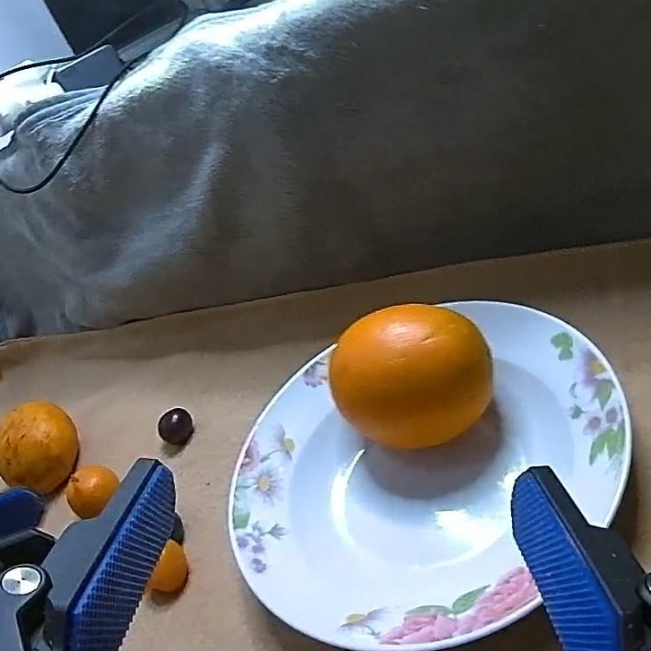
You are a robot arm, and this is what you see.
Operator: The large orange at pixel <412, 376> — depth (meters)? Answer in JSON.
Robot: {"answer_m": 0.222}
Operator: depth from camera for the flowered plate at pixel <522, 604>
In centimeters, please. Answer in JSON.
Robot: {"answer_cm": 16.0}
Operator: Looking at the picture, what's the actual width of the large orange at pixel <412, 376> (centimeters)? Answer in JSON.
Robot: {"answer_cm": 7.3}
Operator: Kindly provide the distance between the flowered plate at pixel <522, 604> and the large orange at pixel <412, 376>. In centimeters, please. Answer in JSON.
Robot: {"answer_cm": 10.1}
